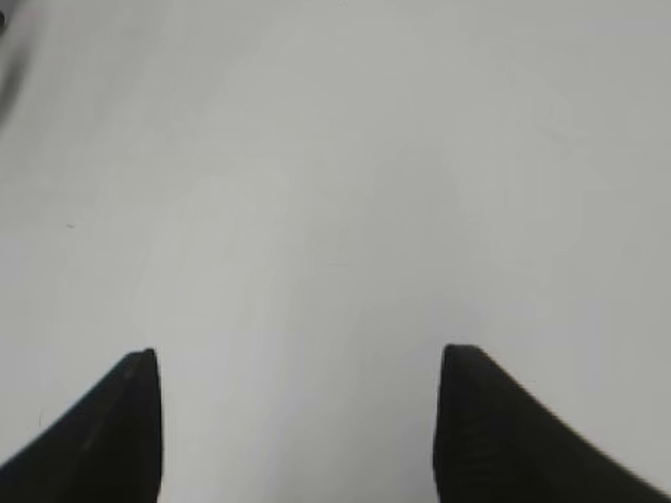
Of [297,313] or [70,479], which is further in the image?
[297,313]

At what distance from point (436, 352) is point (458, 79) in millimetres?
202

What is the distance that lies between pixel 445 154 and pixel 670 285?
14.4 centimetres

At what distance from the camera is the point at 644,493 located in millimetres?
79

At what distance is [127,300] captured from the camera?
0.374 meters

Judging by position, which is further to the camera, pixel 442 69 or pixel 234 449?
pixel 442 69

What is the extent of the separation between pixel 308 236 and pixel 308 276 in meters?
0.027

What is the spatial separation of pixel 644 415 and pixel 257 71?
30.8 cm

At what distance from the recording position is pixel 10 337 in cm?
35.9

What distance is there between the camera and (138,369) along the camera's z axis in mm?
106

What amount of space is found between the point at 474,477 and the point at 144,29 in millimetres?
462

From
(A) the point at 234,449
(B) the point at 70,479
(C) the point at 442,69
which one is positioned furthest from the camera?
(C) the point at 442,69

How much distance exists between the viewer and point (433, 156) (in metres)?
0.437

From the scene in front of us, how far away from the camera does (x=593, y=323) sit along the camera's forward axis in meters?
0.376

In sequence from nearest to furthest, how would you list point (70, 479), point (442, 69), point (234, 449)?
1. point (70, 479)
2. point (234, 449)
3. point (442, 69)

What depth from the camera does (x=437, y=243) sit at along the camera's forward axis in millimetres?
401

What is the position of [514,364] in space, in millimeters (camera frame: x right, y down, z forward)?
(90, 56, 362)

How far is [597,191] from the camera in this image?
1.396 feet

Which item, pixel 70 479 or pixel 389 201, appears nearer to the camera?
pixel 70 479

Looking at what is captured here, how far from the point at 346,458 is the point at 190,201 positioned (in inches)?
6.84

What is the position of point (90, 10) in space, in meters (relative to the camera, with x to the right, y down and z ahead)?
(-0.175, -0.172, 0.505)

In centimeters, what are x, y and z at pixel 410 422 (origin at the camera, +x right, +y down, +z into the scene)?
(3.6, 8.1, 34.2)

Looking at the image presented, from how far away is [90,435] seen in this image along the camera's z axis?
0.289 feet
